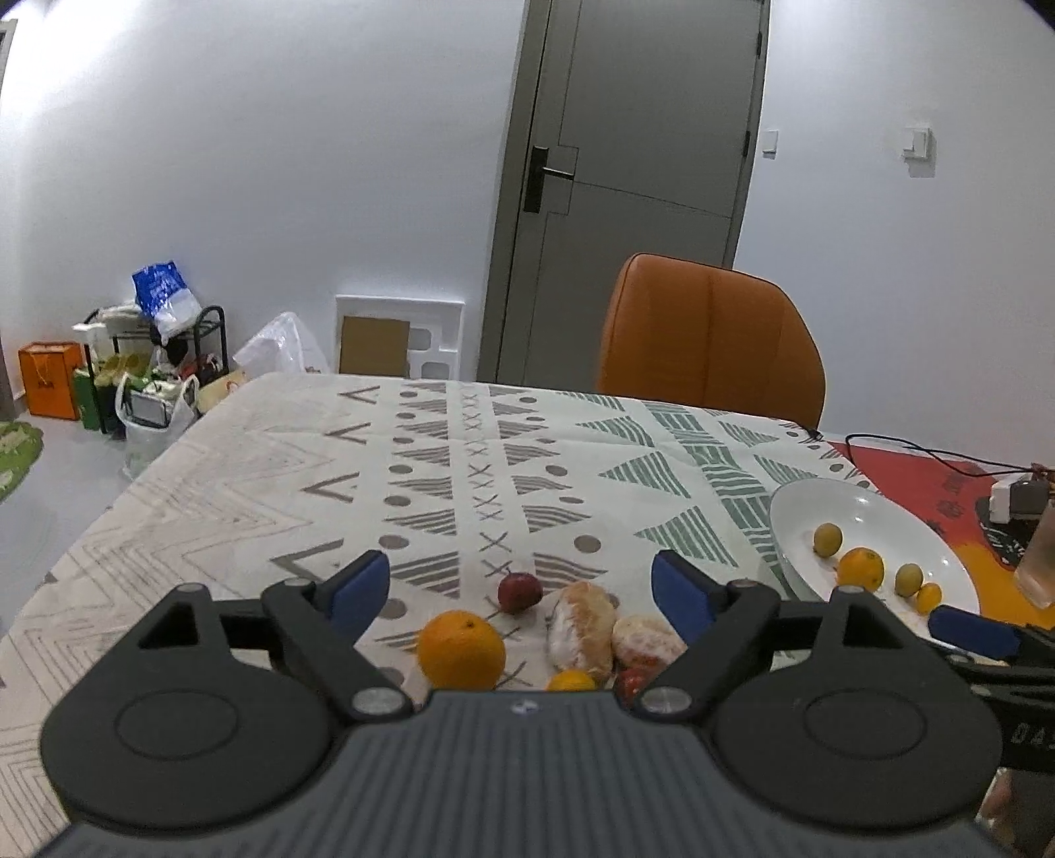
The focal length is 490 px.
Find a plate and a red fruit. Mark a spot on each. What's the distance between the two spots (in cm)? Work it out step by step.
Plate: at (870, 519), depth ≈ 35.9 cm
Red fruit: at (518, 591), depth ≈ 26.2 cm
Offset across the image ≈ 31.6 cm
Depth offset = 35.9 − 26.2 = 9.7 cm
Straight-line distance = √(offset across the image² + depth offset²) = √(31.6² + 9.7²) = 33.1 cm
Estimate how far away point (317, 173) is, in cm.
140.4
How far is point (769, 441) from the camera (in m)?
0.52
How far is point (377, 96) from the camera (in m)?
1.30
